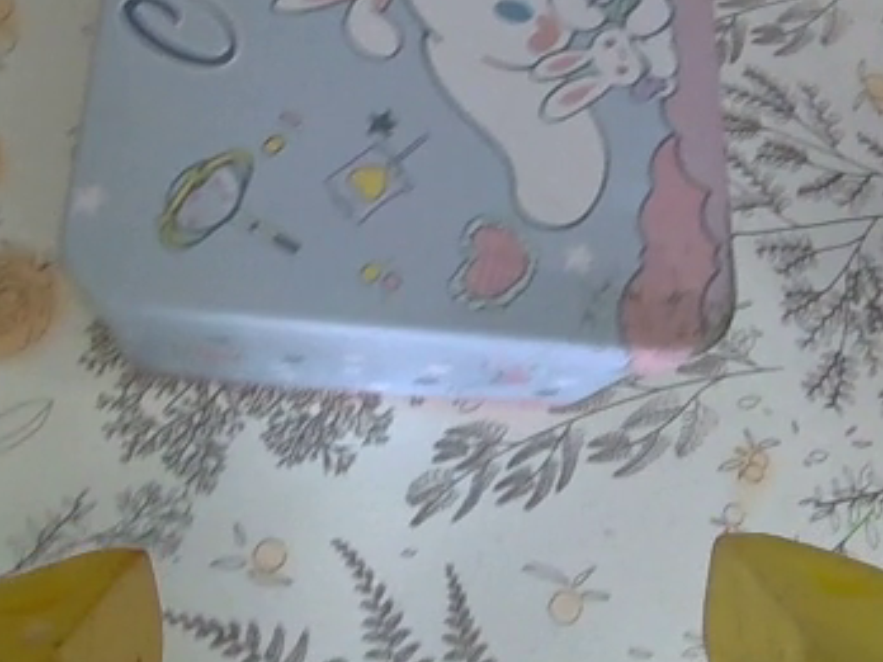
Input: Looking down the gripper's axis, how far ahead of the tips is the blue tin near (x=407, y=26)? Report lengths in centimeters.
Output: 13.0 centimetres
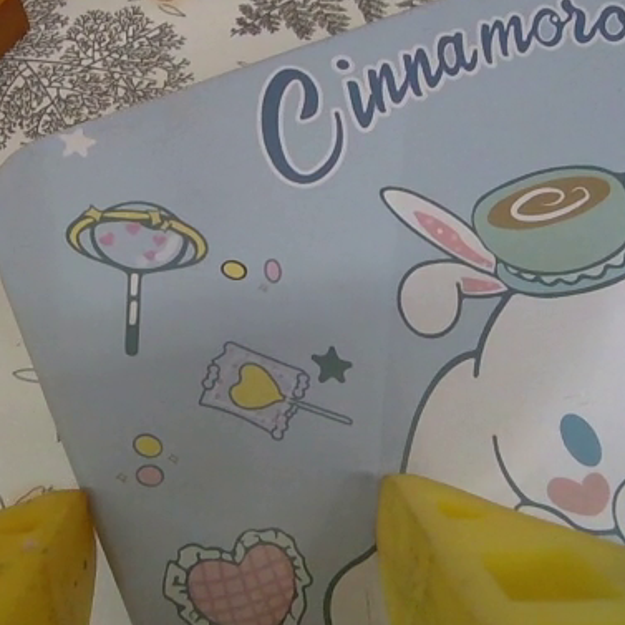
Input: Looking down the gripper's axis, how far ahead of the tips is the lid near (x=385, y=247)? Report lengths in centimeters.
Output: 3.3 centimetres
